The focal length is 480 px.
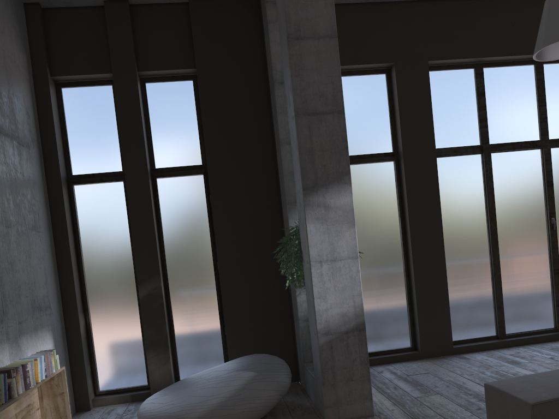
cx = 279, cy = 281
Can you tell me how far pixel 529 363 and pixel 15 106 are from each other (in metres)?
6.87

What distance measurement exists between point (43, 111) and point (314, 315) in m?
4.24

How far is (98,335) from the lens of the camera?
643 cm

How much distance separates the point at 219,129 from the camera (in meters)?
6.22

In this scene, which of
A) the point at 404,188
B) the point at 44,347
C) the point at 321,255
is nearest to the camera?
the point at 321,255

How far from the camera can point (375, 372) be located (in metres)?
6.51

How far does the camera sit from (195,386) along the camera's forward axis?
5.10 meters

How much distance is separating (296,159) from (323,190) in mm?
436

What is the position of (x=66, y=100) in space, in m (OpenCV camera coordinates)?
(-2.79, -2.38, 6.27)

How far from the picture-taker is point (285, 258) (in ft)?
17.6

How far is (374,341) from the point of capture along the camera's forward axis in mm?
7114

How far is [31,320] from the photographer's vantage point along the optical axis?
5.04 meters

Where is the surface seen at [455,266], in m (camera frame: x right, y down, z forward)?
(2.66, -0.23, 7.23)

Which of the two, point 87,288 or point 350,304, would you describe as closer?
point 350,304

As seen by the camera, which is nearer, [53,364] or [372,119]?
[53,364]

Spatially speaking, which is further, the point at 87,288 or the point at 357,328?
the point at 87,288

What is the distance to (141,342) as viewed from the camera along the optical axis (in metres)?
6.51

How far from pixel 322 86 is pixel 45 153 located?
359cm

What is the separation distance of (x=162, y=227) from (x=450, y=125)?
4.47m

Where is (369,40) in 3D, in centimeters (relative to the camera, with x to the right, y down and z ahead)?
(126, -340, 673)

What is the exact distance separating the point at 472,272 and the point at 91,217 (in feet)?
18.2

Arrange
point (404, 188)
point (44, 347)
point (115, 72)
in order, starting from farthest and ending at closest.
point (404, 188)
point (115, 72)
point (44, 347)

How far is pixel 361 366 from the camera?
4.82 m
